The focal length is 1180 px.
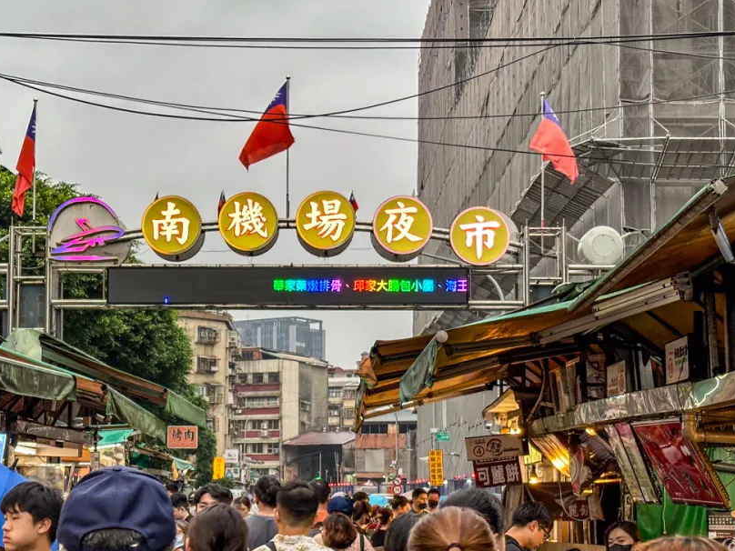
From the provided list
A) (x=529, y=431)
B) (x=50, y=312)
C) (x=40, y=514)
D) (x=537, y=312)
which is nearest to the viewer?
(x=40, y=514)

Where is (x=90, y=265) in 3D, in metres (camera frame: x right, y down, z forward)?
(-4.78, -0.18, 20.14)

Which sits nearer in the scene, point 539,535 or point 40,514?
point 40,514

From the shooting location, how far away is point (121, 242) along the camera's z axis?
66.3ft

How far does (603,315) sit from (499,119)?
95.9 ft

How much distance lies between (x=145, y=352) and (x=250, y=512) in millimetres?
22576

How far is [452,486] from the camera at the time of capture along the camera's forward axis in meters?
45.6

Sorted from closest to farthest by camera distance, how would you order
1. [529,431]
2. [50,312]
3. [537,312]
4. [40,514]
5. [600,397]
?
1. [40,514]
2. [537,312]
3. [600,397]
4. [529,431]
5. [50,312]

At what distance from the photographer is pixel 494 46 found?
124 ft

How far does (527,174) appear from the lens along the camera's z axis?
32.0 meters

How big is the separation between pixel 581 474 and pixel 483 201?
91.7ft

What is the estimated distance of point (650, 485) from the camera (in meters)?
9.52

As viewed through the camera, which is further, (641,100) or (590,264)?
(641,100)

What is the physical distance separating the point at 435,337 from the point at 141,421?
6524mm

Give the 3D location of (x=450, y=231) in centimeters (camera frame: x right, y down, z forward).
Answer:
(141, -75, 2025)

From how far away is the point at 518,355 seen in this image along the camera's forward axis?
1259cm

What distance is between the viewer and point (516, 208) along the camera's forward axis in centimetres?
3134

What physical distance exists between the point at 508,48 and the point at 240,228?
18.6 m

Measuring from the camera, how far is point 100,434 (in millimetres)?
19950

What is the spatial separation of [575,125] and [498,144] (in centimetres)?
932

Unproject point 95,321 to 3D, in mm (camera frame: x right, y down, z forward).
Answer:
(-8239, 1383, 35221)

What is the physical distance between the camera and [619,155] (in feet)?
80.2

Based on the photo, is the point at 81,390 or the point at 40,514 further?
the point at 81,390
